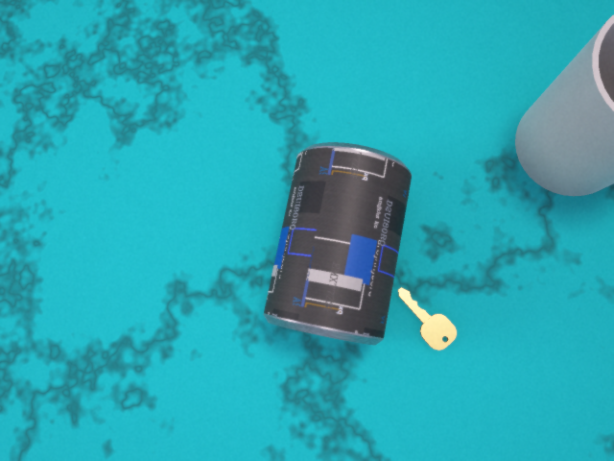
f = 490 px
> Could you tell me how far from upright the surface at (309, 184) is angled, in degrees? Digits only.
52
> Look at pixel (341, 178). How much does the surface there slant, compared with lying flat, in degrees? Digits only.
7
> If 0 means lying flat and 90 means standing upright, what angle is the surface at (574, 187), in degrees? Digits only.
90
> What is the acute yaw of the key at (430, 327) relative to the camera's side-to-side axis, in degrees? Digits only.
49
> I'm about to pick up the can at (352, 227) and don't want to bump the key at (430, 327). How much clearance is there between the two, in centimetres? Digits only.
1.9
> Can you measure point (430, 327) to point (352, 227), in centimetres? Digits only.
10.3
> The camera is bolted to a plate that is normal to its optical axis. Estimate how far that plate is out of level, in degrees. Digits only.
11
